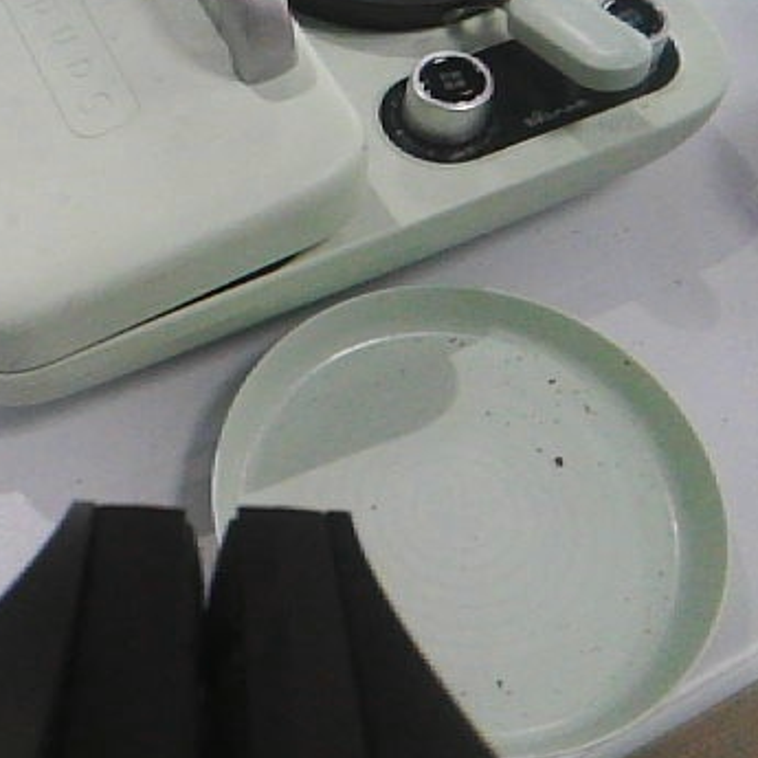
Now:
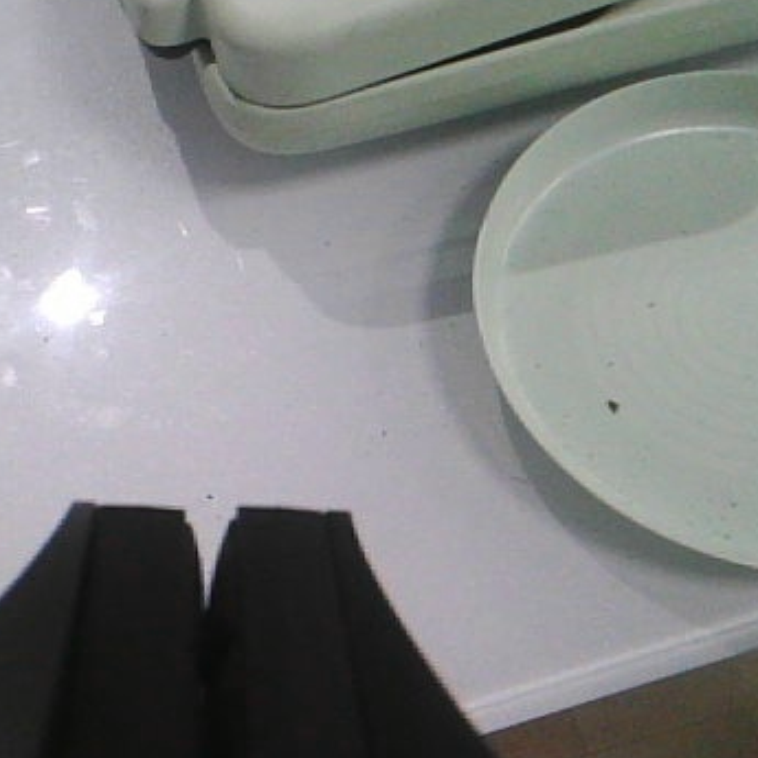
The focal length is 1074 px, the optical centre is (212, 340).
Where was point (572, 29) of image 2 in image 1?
[269, 273]
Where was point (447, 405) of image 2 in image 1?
hidden
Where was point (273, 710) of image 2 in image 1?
on the gripper
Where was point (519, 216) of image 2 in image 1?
[251, 436]
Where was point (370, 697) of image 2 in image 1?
on the gripper
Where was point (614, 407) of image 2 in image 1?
hidden
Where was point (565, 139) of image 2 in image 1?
[282, 360]
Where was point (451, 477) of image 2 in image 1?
hidden
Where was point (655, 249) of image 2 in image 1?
[372, 453]
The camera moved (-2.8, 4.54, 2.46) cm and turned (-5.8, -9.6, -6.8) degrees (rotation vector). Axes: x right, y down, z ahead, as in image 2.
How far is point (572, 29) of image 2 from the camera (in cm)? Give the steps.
Match in image 1: (269, 273)
Lens distortion: small
Without the rotation = (269, 273) rotated by (5.8, 9.6, 6.8) degrees = (469, 178)
Parallax in y = 178 - 29 = 149 px
Pixels from centre = 178 - 340 = -162 px
Depth = (focal length * move down - pixels from centre * move ahead) / parallax = (1074 * 4.54 - (-162) * 2.46) / 149 = (4875.96 - (-398.52)) / 149 = 5274.48 / 149 = 35.4 cm
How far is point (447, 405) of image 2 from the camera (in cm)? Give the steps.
Match in image 1: hidden, so can't triangulate
Estimated depth ≈ 37.2 cm
